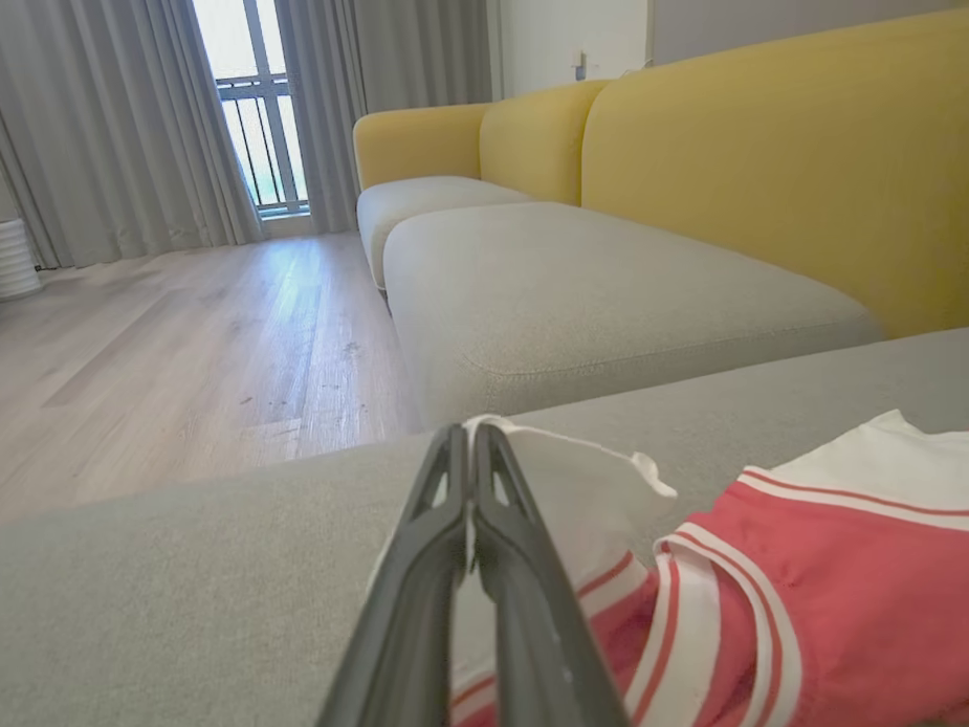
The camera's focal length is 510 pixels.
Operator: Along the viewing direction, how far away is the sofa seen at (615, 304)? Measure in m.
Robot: The sofa seen at (615, 304) is at a depth of 0.626 m.
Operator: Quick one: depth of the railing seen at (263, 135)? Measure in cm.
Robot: The camera sees the railing seen at (263, 135) at a depth of 324.1 cm.
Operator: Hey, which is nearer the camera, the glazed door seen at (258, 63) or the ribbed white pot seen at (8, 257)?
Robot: In the depth comparison of the glazed door seen at (258, 63) and the ribbed white pot seen at (8, 257), the closer one is the ribbed white pot.
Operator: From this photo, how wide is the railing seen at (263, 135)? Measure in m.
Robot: The railing seen at (263, 135) has a width of 0.393 m.
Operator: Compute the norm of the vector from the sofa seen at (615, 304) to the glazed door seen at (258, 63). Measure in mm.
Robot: The distance of the sofa seen at (615, 304) from the glazed door seen at (258, 63) is about 3438 mm.
